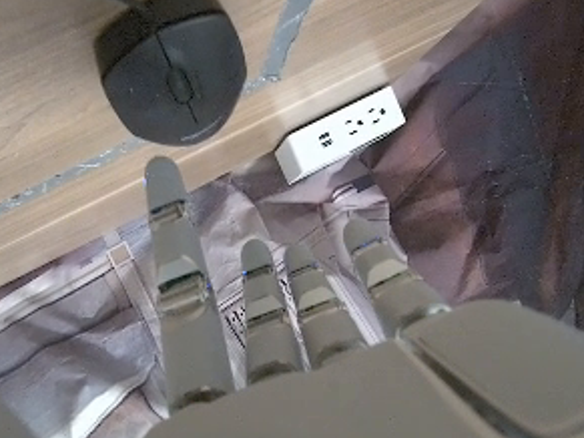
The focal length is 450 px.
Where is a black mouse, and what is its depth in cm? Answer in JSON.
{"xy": [169, 49], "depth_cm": 15.9}
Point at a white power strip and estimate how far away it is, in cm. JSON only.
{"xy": [320, 143], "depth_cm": 50.4}
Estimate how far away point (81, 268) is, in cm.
56.1
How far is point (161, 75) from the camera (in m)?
0.17
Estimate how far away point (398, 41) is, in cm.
36.8
